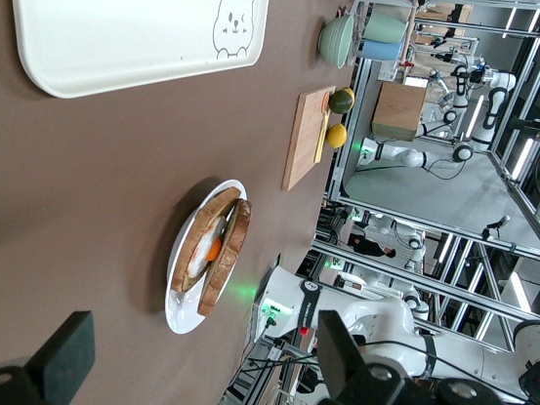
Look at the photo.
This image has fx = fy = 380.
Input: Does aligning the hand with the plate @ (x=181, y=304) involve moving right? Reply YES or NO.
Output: NO.
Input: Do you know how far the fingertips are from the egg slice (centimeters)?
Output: 31.6 centimeters.
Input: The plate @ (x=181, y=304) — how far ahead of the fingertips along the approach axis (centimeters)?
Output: 34.1 centimeters.
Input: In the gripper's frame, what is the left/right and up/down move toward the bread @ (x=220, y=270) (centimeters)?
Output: 0.3 centimeters left; 8.1 centimeters down.
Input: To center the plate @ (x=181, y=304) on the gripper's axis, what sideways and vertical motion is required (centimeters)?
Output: 5.8 centimeters left; 14.6 centimeters down.
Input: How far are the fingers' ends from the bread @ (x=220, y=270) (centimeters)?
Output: 30.5 centimeters.
